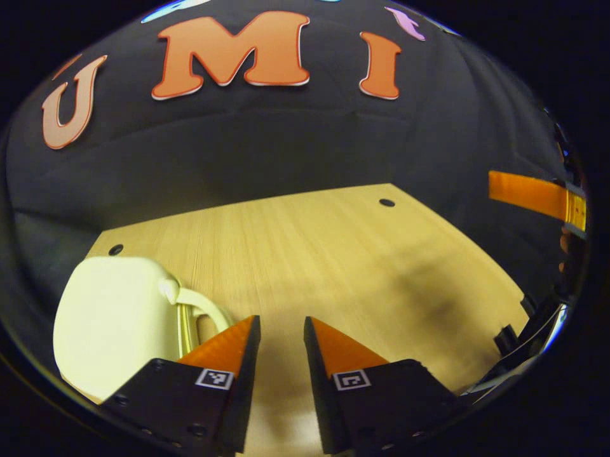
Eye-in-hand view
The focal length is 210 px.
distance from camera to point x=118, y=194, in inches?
Approximately 16.8 in
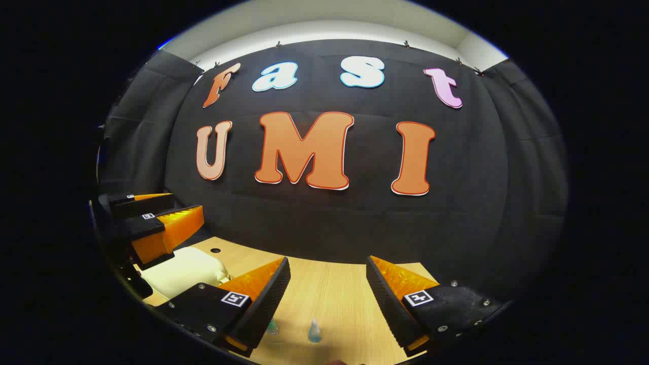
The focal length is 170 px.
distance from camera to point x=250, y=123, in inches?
Approximately 22.8 in
